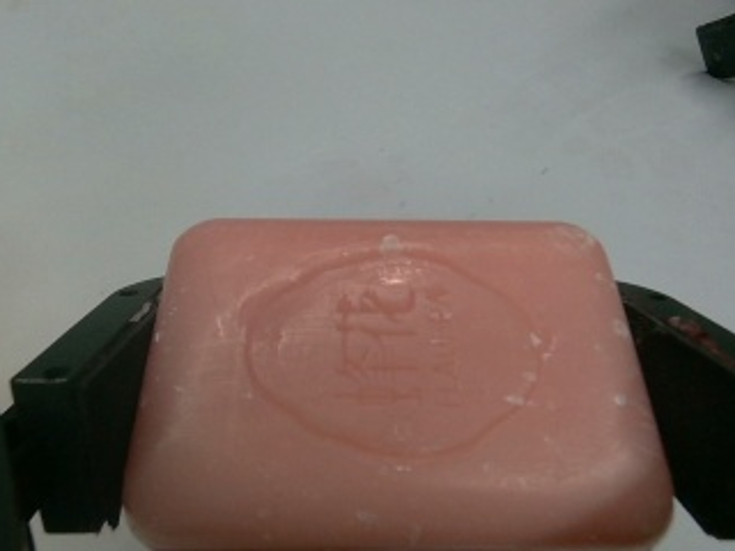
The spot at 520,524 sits 2.4 inches from the camera.
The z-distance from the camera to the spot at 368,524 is 2.4 inches.
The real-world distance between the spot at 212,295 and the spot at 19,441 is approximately 1.2 inches.
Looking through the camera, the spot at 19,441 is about 2.4 inches away.
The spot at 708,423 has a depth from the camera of 2.8 inches.
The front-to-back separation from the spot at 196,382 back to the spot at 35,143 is 4.1 inches.
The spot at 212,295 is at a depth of 2.9 inches.
